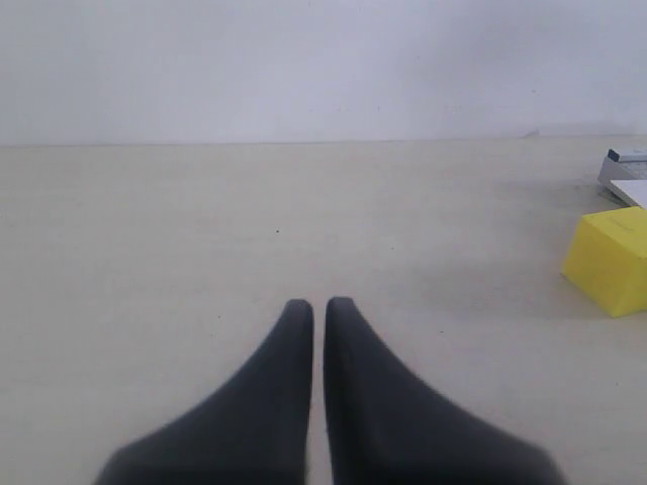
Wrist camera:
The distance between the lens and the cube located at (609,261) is 39 centimetres.
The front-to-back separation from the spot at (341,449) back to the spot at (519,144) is 61 centimetres.
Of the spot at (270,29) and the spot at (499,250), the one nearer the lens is the spot at (499,250).
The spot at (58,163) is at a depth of 62 centimetres.
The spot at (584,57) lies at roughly 65 centimetres from the camera.
